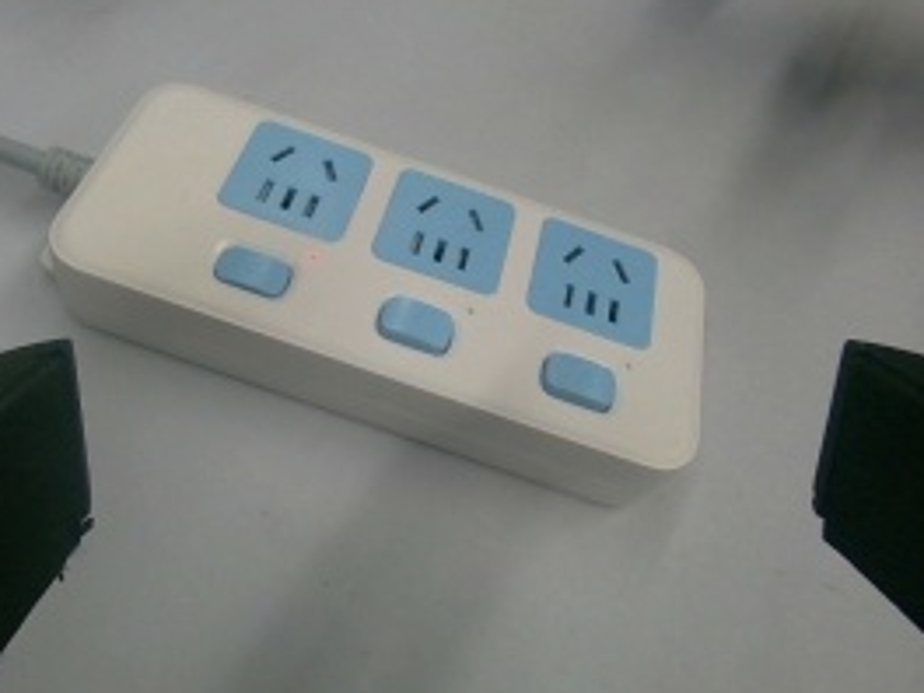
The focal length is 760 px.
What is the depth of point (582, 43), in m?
0.309
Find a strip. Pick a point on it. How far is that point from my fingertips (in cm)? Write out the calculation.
Where the fingertips would meet: pixel (446, 365), depth ≈ 11.4 cm
Strip: pixel (393, 292), depth ≈ 19.1 cm
Ahead = object depth − fingertip depth = 19.1 − 11.4 = 7.7 cm
Right of the fingertips ≈ -0.7 cm
Down from the fingertips ≈ -1.3 cm
Total distance = √(ahead² + right² + down²) = √(7.7² + (-0.7)² + (-1.3)²) = 7.8 cm
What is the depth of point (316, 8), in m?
0.292
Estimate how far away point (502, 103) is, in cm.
28.1
